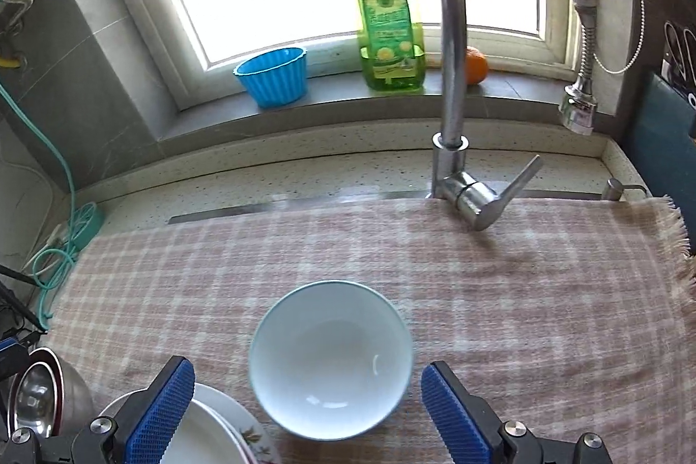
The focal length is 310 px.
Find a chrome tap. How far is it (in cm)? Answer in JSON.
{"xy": [472, 197], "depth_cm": 26.2}
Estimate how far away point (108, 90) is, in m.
0.370
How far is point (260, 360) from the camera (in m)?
0.213
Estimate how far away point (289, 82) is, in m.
0.384
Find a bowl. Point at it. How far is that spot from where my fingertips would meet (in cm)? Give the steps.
Where the fingertips would meet: at (307, 363), depth ≈ 12.9 cm
Bowl: at (330, 350), depth ≈ 23.6 cm
Forward = object depth − fingertip depth = 23.6 − 12.9 = 10.7 cm
Right of the fingertips ≈ 1.9 cm
Down from the fingertips ≈ 2.1 cm
Distance = √(forward² + right² + down²) = √(10.7² + 1.9² + 2.1²) = 11.1 cm
